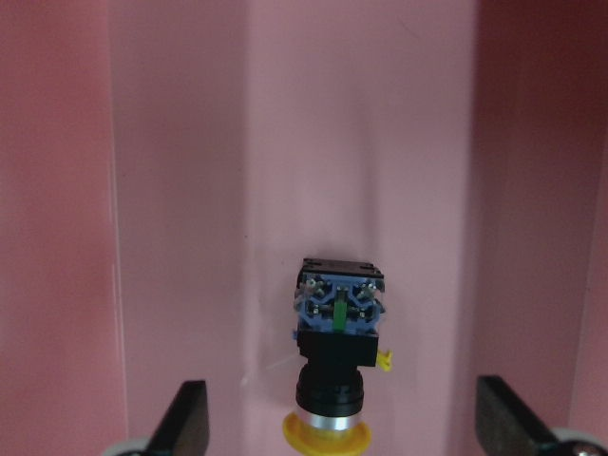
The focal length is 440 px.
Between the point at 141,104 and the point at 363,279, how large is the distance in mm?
120

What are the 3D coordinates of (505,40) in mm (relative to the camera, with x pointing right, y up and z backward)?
(85, 80, -186)

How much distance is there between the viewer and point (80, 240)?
0.571 feet

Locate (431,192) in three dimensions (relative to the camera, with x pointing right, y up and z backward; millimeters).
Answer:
(56, 17, -196)

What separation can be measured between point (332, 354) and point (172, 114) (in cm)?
12.2

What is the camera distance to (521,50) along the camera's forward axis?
0.614ft

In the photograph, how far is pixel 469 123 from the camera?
191mm

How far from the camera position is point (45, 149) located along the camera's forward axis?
0.491ft

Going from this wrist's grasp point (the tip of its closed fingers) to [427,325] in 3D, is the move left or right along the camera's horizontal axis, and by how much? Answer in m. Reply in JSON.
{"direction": "right", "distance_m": 0.045}

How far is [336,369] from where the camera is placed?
0.580ft

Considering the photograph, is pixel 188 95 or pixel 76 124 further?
pixel 188 95

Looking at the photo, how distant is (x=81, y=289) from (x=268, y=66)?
11.9 centimetres

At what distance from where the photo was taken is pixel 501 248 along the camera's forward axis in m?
0.200

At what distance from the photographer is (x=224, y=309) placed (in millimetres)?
203

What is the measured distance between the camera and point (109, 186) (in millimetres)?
194

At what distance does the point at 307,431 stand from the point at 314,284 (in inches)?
2.44

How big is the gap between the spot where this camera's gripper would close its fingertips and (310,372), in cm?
2.2

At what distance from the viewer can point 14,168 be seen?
0.441ft

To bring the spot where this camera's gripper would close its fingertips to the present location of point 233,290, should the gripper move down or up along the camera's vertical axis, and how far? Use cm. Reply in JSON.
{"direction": "up", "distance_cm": 3.0}

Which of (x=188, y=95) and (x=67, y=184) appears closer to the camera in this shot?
(x=67, y=184)

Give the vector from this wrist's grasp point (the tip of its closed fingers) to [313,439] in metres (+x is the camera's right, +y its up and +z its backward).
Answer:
(-0.009, -0.028, -0.019)

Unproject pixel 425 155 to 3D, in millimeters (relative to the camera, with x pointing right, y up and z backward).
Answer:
(53, 33, -193)

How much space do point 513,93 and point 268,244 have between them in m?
0.125

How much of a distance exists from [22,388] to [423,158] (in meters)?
0.172

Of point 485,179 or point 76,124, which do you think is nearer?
point 76,124
